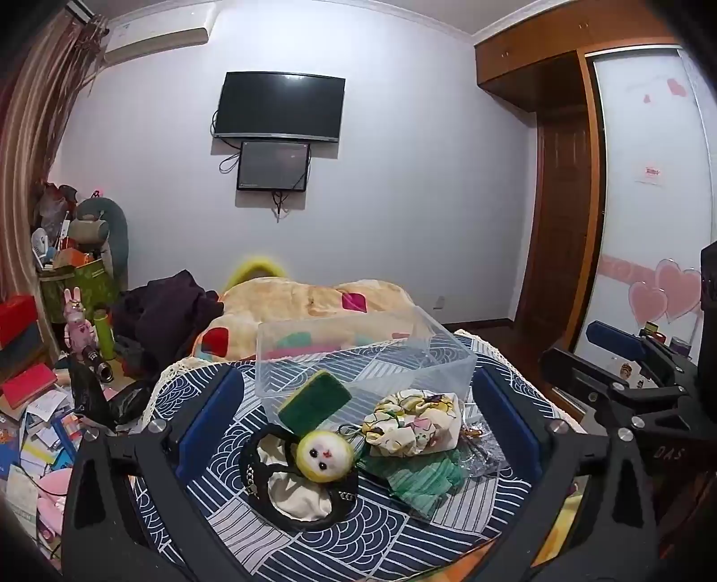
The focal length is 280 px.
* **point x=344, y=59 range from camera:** 1311 millimeters
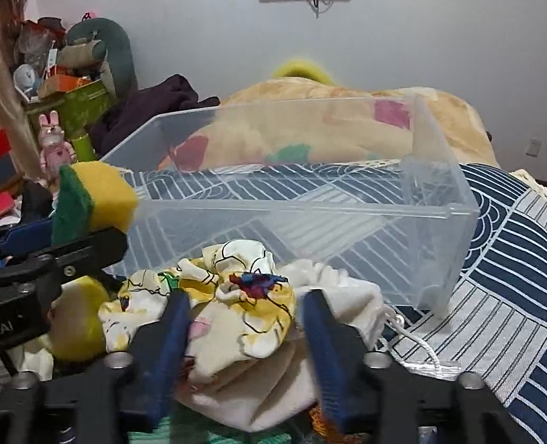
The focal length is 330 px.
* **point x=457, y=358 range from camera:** 143 millimeters
